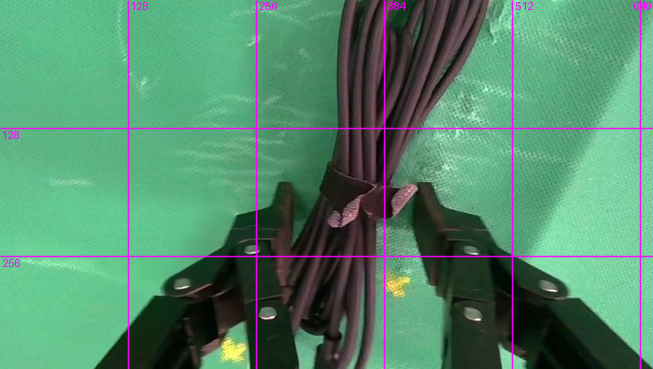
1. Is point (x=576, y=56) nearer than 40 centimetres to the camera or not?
yes
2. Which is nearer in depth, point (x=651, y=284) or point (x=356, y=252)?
point (x=356, y=252)
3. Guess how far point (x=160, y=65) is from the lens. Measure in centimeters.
16.4
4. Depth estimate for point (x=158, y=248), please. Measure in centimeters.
18.6
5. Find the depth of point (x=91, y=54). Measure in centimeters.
16.4
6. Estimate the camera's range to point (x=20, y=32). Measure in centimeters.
16.2
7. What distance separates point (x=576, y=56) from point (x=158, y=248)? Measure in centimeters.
19.4
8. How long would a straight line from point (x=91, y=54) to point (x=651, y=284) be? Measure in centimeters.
26.4
